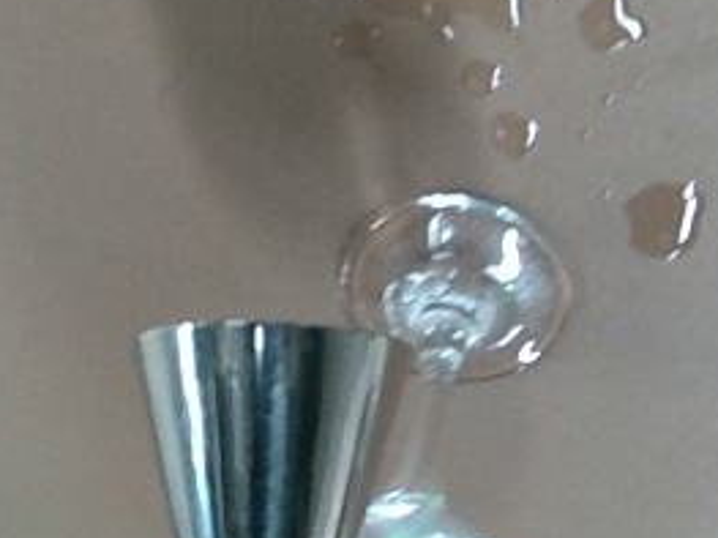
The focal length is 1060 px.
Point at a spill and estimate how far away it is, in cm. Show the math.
Location: (664, 214)
Edge pixels: (630, 223), (701, 218)
Size in the image = √((701 - 630)² + (223 - 218)²) = 71 px
Actual size ≈ 1.9 cm
Depth = focal length · actual size / size in the image = 1060 · 1.9 / 71 = 28.4 cm
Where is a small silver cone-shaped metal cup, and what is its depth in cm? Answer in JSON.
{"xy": [271, 411], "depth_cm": 14.0}
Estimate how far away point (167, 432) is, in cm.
14.7
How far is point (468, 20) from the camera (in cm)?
26.3
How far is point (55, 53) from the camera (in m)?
0.295
